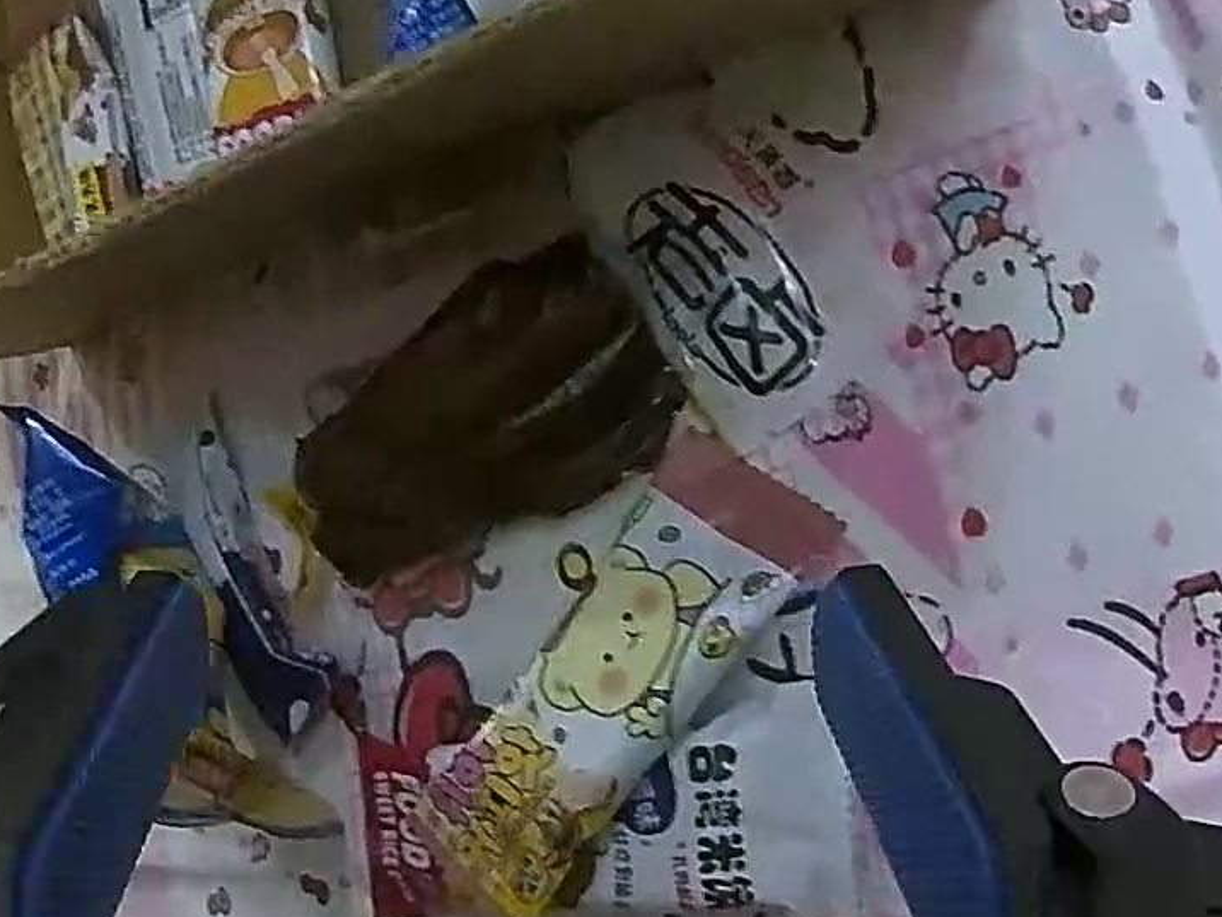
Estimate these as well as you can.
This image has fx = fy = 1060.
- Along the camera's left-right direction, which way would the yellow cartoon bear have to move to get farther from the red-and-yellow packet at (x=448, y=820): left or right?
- right
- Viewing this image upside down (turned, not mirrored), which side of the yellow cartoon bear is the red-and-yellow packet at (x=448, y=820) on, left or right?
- right
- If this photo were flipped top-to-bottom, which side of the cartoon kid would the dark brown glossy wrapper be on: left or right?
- right
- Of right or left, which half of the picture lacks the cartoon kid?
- right
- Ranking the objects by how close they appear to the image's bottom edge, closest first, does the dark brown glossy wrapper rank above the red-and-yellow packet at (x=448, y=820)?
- no
